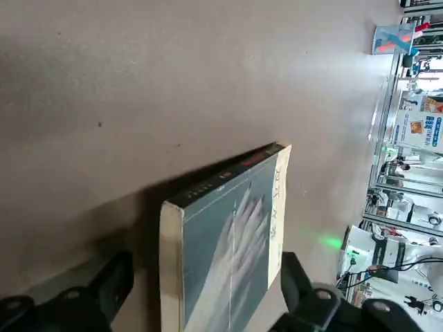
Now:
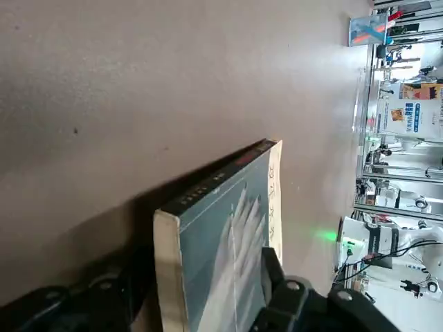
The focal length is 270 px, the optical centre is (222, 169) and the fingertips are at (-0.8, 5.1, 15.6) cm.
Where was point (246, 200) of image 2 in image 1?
[249, 200]
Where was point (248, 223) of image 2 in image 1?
[249, 221]
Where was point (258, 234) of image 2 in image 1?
[259, 232]
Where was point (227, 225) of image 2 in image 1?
[229, 221]
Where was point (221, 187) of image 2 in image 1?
[226, 185]
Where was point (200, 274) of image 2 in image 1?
[198, 264]
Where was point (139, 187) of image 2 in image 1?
[150, 179]
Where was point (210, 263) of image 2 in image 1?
[209, 254]
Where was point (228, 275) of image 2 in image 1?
[226, 268]
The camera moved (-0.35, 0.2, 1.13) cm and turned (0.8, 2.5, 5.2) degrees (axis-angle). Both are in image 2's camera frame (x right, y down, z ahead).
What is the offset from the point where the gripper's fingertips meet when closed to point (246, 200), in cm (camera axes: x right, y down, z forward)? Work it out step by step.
Match in image 1: (249, 200)
Lens distortion: small
With the camera's turn undone = (249, 200) rotated by (-0.8, -2.5, -5.2) degrees = (240, 202)
Shift in x = 240 - 246 = -6 px, too small to triangulate
Depth ≈ 20.6 cm
Right of the camera = (x - centre x) × depth / focal length = (246 - 222) × 20.6 / 270 = 1.8 cm
Down from the camera = (y - centre y) × depth / focal length = (200 - 169) × 20.6 / 270 = 2.4 cm
Offset = (right, down, depth) - fingertips = (1.8, 2.4, 20.6) - (-0.8, 5.1, 15.6) = (2.6, -2.7, 5.0) cm
Is that point where the fingertips would close? no
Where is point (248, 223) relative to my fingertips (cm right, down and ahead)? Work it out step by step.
Match in image 1: (249, 221)
Lens distortion: small
With the camera's turn undone = (249, 221) rotated by (-0.8, -2.5, -5.2) degrees = (242, 223)
Shift in x = 242 - 248 = -6 px, too small to triangulate
Depth ≈ 21.4 cm
Right of the camera = (x - centre x) × depth / focal length = (248 - 222) × 21.4 / 270 = 2.1 cm
Down from the camera = (y - centre y) × depth / focal length = (223 - 169) × 21.4 / 270 = 4.3 cm
Offset = (right, down, depth) - fingertips = (2.1, 4.3, 21.4) - (-0.8, 5.1, 15.6) = (2.9, -0.8, 5.8) cm
Is that point where the fingertips would close? no
